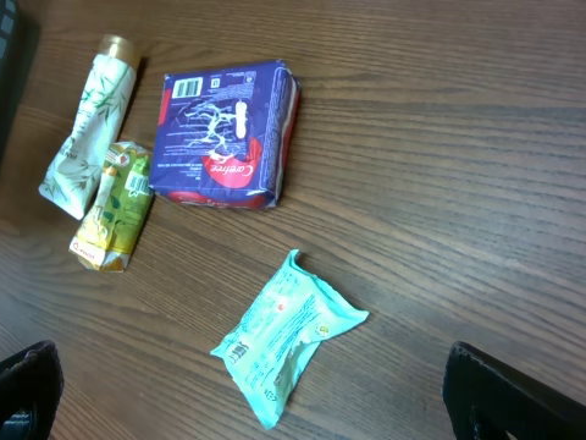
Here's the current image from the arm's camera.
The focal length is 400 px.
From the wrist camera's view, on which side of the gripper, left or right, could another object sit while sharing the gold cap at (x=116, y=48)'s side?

left

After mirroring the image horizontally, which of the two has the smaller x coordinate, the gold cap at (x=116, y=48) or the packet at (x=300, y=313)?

the packet

